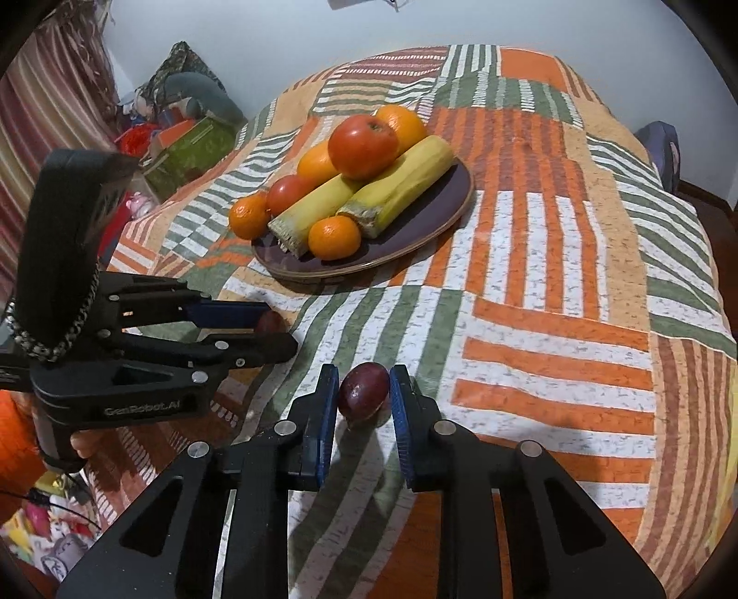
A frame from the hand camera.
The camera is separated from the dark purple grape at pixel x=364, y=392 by 11.4cm.
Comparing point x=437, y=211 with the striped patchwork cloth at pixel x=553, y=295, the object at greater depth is point x=437, y=211.
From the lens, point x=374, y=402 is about 11.4cm away.
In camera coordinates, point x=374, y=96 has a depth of 36.2cm.
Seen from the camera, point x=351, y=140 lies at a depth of 17.0cm.
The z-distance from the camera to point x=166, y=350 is 10.1cm.
